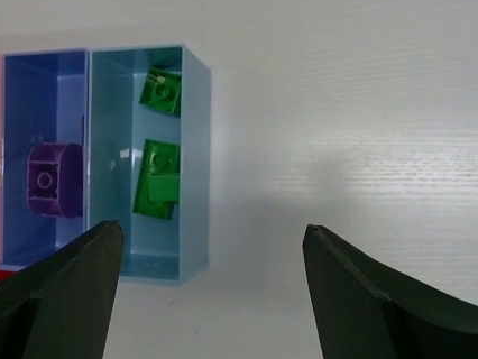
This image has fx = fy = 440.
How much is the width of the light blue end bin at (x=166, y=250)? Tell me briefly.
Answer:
Around 9.4cm, I'd say.
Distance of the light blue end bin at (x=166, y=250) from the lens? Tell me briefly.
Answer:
The depth is 37.7cm.
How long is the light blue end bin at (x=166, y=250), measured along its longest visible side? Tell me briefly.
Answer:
About 16.7cm.
